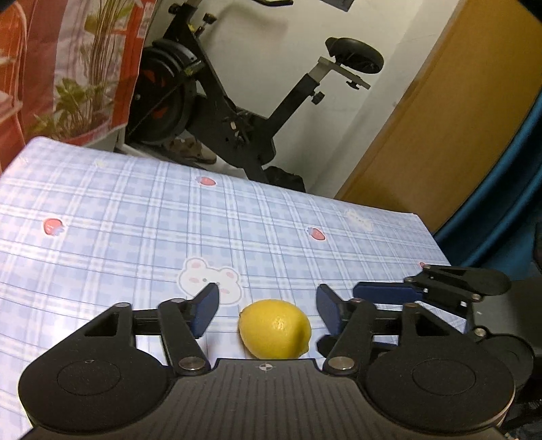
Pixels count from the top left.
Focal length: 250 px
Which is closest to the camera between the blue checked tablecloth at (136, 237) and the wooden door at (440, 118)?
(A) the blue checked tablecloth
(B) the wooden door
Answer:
A
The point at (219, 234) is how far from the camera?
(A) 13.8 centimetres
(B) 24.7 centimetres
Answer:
B
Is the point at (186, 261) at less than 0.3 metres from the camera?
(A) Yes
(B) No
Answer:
A
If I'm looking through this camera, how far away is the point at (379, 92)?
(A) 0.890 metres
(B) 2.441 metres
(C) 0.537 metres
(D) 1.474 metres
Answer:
A
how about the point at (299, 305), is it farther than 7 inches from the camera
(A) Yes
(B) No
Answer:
A
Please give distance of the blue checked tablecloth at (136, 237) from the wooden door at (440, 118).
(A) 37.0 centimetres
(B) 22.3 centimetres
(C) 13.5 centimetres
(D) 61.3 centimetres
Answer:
D
